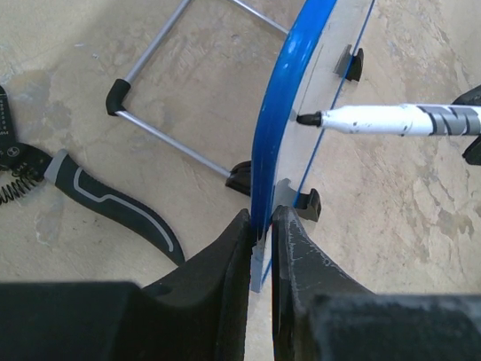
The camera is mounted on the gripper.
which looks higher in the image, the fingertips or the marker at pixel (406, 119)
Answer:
the marker at pixel (406, 119)
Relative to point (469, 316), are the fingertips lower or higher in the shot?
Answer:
higher
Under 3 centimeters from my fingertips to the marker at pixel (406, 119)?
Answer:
no
